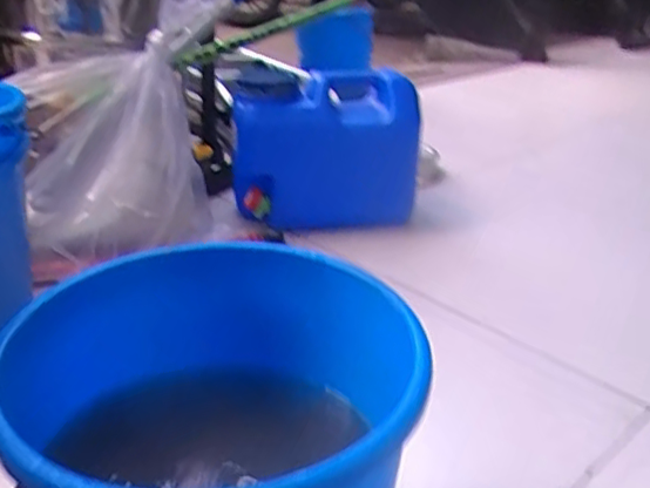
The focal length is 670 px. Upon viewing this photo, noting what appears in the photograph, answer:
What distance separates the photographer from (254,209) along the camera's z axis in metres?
1.15

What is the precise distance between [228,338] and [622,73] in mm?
1826

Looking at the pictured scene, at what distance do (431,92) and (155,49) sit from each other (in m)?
1.68

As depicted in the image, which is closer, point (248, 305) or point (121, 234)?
point (248, 305)

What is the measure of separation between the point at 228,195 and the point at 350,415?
2.704ft

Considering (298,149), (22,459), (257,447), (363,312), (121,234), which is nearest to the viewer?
(22,459)

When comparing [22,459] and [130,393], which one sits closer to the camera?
[22,459]

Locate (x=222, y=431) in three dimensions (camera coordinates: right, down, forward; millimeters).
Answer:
(-84, 152, 545)

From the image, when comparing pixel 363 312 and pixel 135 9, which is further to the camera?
pixel 135 9

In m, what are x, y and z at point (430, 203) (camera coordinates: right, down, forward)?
(0.208, -0.080, 1.327)

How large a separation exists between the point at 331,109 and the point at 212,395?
2.268 feet

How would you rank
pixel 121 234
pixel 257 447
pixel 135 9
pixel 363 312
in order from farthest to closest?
1. pixel 135 9
2. pixel 121 234
3. pixel 257 447
4. pixel 363 312

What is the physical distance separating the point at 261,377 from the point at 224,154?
0.85 meters

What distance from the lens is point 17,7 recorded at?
42.65 inches

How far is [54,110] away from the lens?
37.68 inches

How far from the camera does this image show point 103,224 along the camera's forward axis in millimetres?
943

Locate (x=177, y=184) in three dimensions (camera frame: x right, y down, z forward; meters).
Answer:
(-0.222, -0.089, 1.010)

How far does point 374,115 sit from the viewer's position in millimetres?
1117

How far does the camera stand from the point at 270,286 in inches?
20.81

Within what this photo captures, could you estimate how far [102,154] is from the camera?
0.95m

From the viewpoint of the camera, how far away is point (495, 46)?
2.47 meters

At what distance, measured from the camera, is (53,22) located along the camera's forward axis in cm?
107.1

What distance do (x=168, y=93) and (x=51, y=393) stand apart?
536 millimetres
